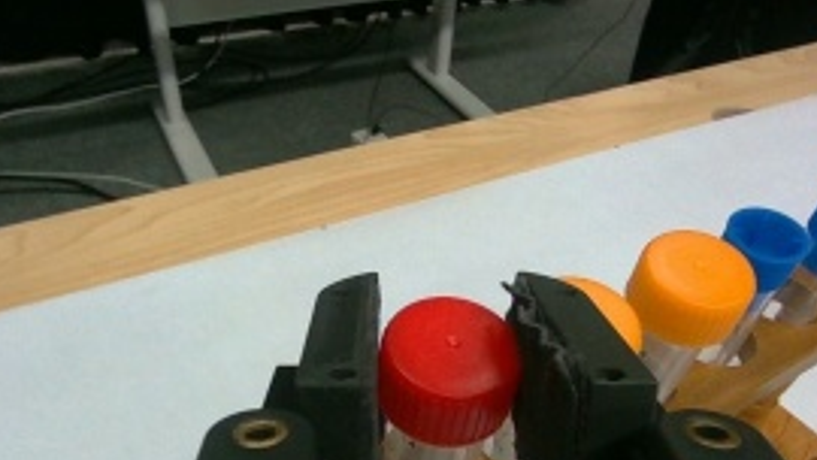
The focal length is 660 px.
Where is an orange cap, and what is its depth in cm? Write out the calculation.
Location: (694, 285)
Endpoints: (640, 263), (741, 313)
Span in pixels = √((741 − 640)² + (313 − 263)²) = 113 px
Physical span ≈ 1.9 cm
Distance = focal length × physical span ÷ span in pixels = 660 × 1.9 ÷ 113 = 11.1 cm
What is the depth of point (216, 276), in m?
0.300
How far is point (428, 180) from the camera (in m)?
0.405
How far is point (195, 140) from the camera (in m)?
1.529
